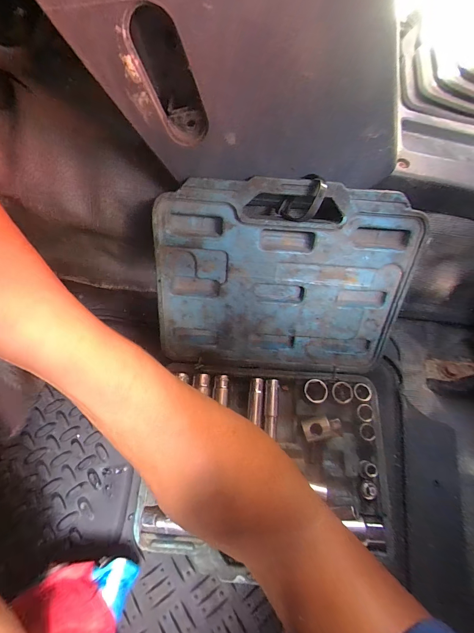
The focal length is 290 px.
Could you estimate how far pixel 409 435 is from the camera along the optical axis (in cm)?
32.0

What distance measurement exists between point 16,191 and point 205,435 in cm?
29.2

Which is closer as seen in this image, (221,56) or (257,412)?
(221,56)

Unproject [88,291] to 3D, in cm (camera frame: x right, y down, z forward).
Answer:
(-20.2, -3.4, 40.1)

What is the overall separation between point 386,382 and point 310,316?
0.130m

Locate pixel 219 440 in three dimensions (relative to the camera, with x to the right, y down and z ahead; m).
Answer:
(-0.011, 0.079, 0.187)

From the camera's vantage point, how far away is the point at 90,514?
0.311 metres

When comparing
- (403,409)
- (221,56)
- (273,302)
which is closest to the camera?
(221,56)

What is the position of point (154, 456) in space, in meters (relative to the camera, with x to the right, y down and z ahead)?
(-0.049, 0.083, 0.174)

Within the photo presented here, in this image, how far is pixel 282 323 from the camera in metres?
0.314

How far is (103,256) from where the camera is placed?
14.27 inches

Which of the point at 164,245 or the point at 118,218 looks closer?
the point at 164,245

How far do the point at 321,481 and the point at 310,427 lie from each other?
5.6 centimetres

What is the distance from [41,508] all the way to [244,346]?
27.3 centimetres

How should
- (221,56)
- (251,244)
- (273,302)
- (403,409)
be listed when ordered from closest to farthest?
(221,56) < (251,244) < (273,302) < (403,409)

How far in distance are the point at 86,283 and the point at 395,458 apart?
1.394ft

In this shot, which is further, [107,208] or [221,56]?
[107,208]

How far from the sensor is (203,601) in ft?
0.924

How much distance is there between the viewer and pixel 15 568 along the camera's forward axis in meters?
0.289

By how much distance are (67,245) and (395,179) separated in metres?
0.358

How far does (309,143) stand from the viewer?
229mm

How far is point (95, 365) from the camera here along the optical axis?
0.466ft

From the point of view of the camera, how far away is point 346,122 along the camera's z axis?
21.5 cm
